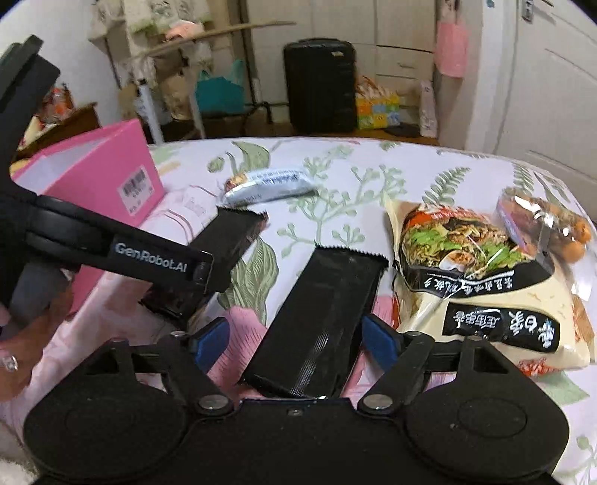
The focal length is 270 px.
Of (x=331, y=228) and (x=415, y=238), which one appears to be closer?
(x=415, y=238)

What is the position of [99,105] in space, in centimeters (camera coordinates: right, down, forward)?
(-125.7, -98.9, 126.4)

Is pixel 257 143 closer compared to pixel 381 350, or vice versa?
pixel 381 350

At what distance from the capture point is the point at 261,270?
215 mm

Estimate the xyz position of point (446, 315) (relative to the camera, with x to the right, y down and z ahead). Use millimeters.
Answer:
(85, 31, 137)

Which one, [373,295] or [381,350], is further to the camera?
[373,295]

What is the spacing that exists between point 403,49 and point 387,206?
1.55 meters

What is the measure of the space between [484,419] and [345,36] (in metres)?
1.69

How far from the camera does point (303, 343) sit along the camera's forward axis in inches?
5.37

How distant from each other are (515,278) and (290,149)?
0.32m

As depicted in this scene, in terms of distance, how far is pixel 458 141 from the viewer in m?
1.03

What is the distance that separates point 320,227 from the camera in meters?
0.24

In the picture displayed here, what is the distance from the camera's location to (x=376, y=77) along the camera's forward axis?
130.4 centimetres

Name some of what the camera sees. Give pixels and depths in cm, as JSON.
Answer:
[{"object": "large noodle bag", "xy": [466, 283], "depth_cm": 13.8}, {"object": "small silver packet", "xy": [267, 184], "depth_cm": 26.5}, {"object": "flowered bedspread", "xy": [335, 175], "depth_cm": 30.4}]

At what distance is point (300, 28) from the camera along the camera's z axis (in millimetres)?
1140

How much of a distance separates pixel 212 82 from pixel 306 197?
1.30 metres

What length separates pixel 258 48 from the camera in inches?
48.74

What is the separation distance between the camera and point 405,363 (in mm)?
76
